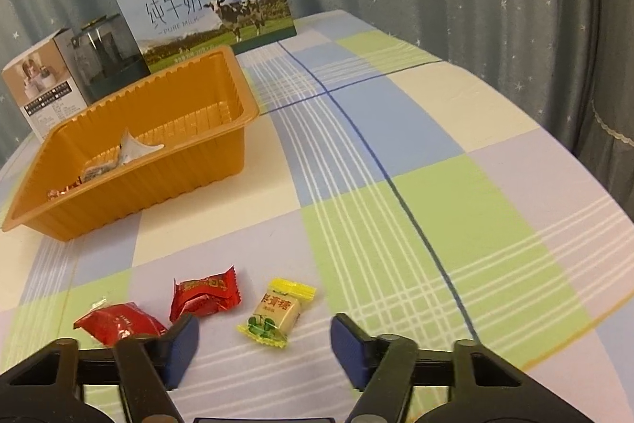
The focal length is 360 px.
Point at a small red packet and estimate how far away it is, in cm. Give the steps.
Pixel: (202, 298)
Endpoints: (172, 303), (237, 287)
Apparent size = √((237 − 172)² + (303 − 287)²) = 67 px
Physical size ≈ 4.4 cm
Distance from the camera = focal length × physical size / apparent size = 360 × 4.4 / 67 = 23.6 cm
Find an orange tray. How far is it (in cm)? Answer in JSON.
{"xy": [194, 108], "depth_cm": 43.8}
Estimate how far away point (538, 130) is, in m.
0.248
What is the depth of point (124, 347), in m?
0.087
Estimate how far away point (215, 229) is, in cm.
28.8
